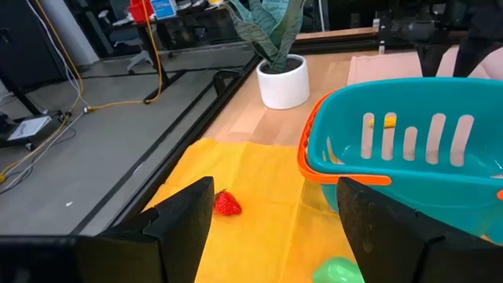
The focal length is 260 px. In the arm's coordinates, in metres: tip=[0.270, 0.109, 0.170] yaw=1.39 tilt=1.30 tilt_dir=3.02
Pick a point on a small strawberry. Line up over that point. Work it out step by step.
Small strawberry: at (225, 205)
Going straight down, the gripper lands: below the image
Offset right in the image ≈ -0.078 m
Offset up in the image ≈ 0.130 m
Image right, in the arm's axes = (cos(yaw), sin(yaw)) = (cos(1.39), sin(1.39)) = (0.180, 0.984)
Image up, in the arm's axes = (-sin(yaw), cos(yaw)) = (-0.984, 0.180)
Move = offset right × image right + offset up × image up = -0.078 × (0.180, 0.984) + 0.130 × (-0.984, 0.180) = (-0.142, -0.053) m
New position = tip + move = (0.270, 0.109) + (-0.142, -0.053) = (0.128, 0.056) m
Distance to move = √((-0.142)² + (-0.053)²) = 0.152 m
Lined up before the move (within 0.02 m)? 0.152 ≥ 0.02, so no
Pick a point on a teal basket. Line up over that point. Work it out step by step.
Teal basket: at (451, 191)
Going straight down, the gripper lands: below the image
Offset right in the image ≈ 0.118 m
Offset up in the image ≈ 0.049 m
Image right, in the arm's axes = (cos(yaw), sin(yaw)) = (cos(1.39), sin(1.39)) = (0.180, 0.984)
Image up, in the arm's axes = (-sin(yaw), cos(yaw)) = (-0.984, 0.180)
Move = offset right × image right + offset up × image up = 0.118 × (0.180, 0.984) + 0.049 × (-0.984, 0.180) = (-0.027, 0.125) m
New position = tip + move = (0.270, 0.109) + (-0.027, 0.125) = (0.243, 0.234) m
Distance to move = √((-0.027)² + 0.125²) = 0.128 m
Lined up before the move (within 0.02 m)? 0.128 ≥ 0.02, so no
